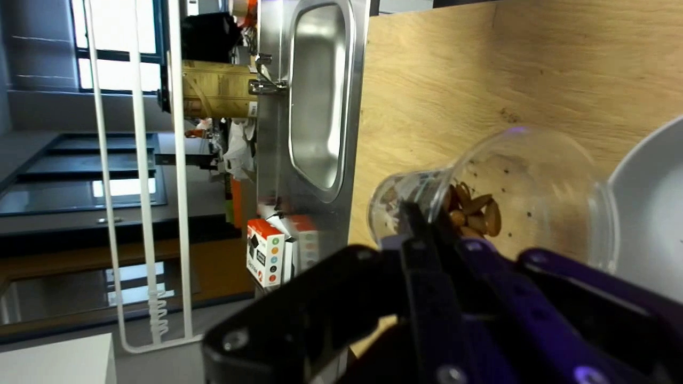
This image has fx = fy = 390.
[request] What's the camera depth reading for the spot at column 459, row 94? Answer in a sentence.
[reply] As far as I can tell, the spot at column 459, row 94 is 0.48 meters from the camera.
[request] depth of the spot at column 80, row 165 relative to the spot at column 405, row 72, how much more
Answer in a sentence.
[reply] Relative to the camera, the spot at column 80, row 165 is deeper than the spot at column 405, row 72 by 4.14 meters.
[request] Estimate the distance between the camera and the spot at column 28, row 154. Answer in a sentence.
[reply] The depth of the spot at column 28, row 154 is 4.57 meters.
[request] Compute the depth of the spot at column 87, row 263 in camera coordinates. Answer in a sentence.
[reply] The distance from the camera to the spot at column 87, row 263 is 3.46 meters.
